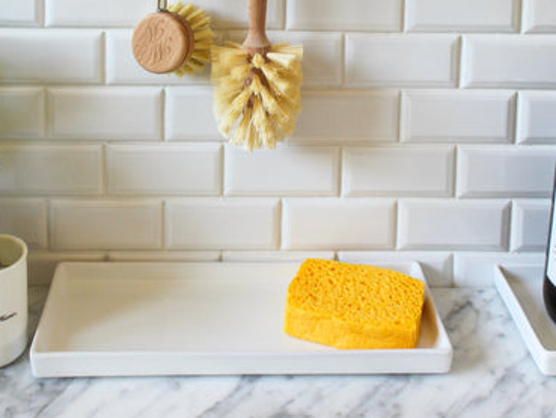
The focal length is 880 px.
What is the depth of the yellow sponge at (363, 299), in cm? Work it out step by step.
Endpoints: (285, 298), (421, 317)
Actual span ≈ 14.0 cm
Span in the image = √((421 - 285)² + (317 - 298)²) = 137 px
Distance = focal length · actual span / span in the image = 880 · 14.0 / 137 = 89.9 cm
